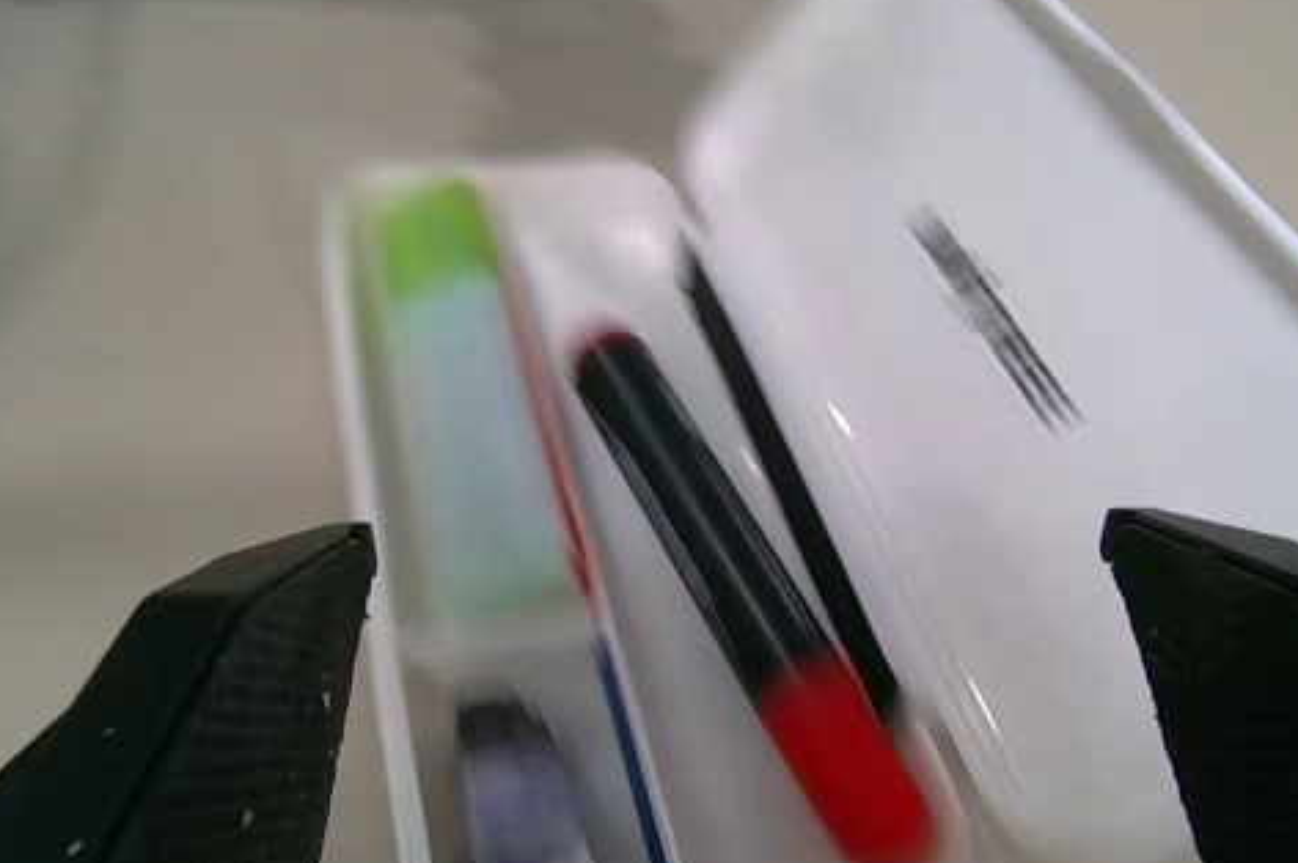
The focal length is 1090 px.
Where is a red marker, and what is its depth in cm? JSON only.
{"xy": [804, 691], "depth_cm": 17.7}
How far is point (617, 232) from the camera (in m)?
0.262
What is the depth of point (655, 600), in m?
0.205
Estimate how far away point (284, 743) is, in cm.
7.8
